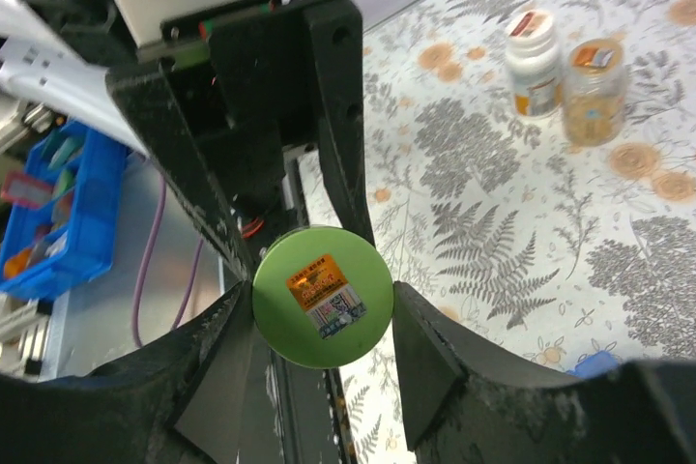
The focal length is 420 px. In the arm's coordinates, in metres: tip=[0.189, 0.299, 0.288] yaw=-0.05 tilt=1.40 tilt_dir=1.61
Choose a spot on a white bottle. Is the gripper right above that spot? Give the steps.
White bottle: at (534, 47)
Spot straight below the gripper: (323, 288)
Gap right in the picture: about 0.115 m
Gap up in the picture: about 0.274 m
Picture right, in the arm's axes = (cos(yaw), sin(yaw)) = (cos(-0.05), sin(-0.05)) = (0.999, -0.050)
Picture up, in the arm's axes = (-sin(yaw), cos(yaw)) = (0.050, 0.999)
Move = gap right * picture right + gap up * picture up = 0.115 * (0.999, -0.050) + 0.274 * (0.050, 0.999) = (0.129, 0.268) m
New position = tip + move = (0.189, 0.299) + (0.129, 0.268) = (0.318, 0.567) m
Length of the move = sqrt(0.129^2 + 0.268^2) = 0.297 m
Lined up (within 0.02 m)? 0.297 >= 0.02, so no
